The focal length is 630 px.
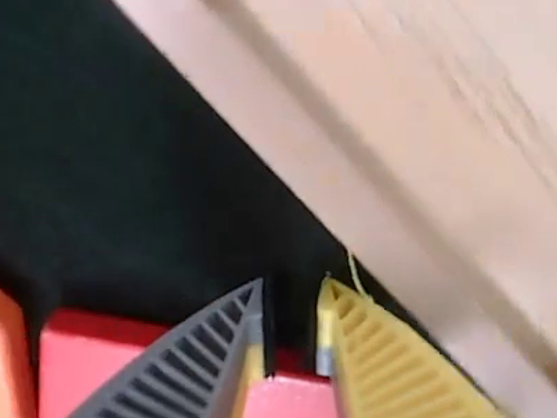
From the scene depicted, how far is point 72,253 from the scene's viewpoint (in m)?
0.121

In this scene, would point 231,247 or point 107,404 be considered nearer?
point 107,404

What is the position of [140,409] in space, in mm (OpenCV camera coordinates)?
(-20, 29, 93)

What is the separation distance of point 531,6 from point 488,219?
36mm

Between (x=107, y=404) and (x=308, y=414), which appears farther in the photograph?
(x=308, y=414)

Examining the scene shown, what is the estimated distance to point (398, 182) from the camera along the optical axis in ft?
0.348

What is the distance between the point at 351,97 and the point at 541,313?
54mm

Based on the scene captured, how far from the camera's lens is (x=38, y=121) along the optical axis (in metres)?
0.110

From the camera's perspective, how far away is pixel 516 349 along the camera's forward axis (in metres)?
0.113

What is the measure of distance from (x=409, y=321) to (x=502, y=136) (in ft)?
0.134

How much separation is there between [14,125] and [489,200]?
83 millimetres

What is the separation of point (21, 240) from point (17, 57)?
0.035m

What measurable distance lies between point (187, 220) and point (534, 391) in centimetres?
7.1

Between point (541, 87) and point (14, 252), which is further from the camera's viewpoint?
point (14, 252)

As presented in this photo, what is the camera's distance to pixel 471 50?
97 mm

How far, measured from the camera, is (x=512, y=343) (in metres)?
0.113

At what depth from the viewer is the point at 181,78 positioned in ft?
0.345

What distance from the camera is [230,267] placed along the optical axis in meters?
0.119

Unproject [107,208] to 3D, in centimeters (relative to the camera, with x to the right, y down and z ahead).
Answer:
(-3.1, 0.0, 11.6)

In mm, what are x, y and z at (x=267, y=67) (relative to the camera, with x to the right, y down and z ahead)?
(-2, -22, 96)

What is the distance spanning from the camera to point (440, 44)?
0.319 feet
